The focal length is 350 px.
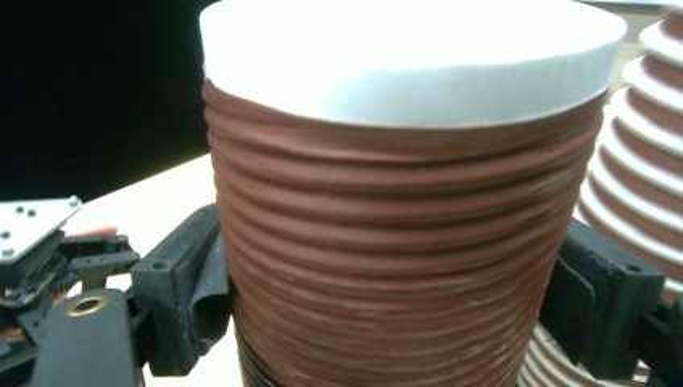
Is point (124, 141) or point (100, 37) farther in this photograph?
point (124, 141)

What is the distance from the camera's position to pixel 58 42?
1.635 feet

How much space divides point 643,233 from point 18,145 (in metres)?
0.698

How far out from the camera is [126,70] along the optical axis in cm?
56.5

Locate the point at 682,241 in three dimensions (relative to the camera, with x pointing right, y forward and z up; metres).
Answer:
(0.130, 0.133, -0.018)

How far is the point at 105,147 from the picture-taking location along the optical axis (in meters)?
0.579

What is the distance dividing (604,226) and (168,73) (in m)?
0.660

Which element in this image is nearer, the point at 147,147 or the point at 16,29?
the point at 16,29

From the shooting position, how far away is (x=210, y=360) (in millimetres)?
297

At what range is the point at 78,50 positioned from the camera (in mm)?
515

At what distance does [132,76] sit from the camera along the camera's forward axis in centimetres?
57.6

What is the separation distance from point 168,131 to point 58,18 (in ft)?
0.711

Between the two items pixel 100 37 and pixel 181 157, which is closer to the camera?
pixel 100 37

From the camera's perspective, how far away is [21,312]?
23.9 cm

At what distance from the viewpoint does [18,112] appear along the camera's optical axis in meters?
0.493

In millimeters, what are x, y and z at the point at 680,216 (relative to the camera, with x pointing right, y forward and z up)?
(128, 132, -9)

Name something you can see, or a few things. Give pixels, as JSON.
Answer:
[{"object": "ribbed brown cup", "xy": [403, 242]}]

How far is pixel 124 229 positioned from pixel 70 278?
188 mm
